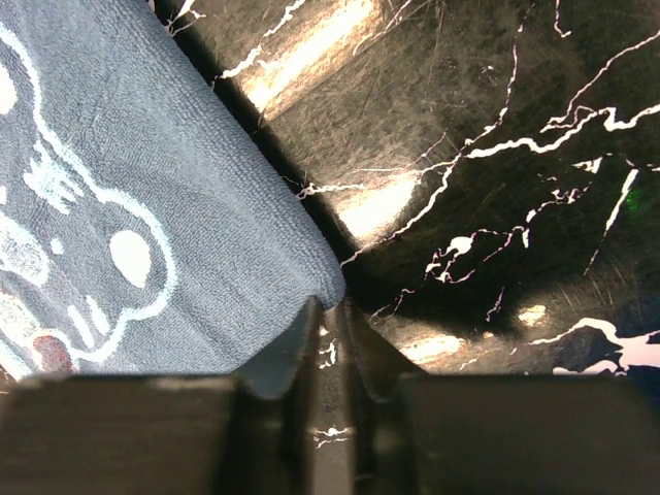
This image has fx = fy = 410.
Going by depth from the camera, is pixel (516, 155) the nearer one relative to pixel (45, 58)?

Yep.

At what distance from the camera does pixel (343, 114) appear, in centimetres?

About 13.1 centimetres.

Now determine: pixel (344, 74) or pixel (36, 369), which is farther from the camera?

Pixel (36, 369).

Pixel (342, 389) is further than pixel (328, 79) by how much, in centimetres?

About 4.0 centimetres.

Report the point-to-point distance between pixel (516, 155) and pixel (343, 114). Report lengths in centimetres.

About 5.4 centimetres.

Distance, pixel (36, 369) to pixel (328, 79), in centimetres?

About 24.8 centimetres.

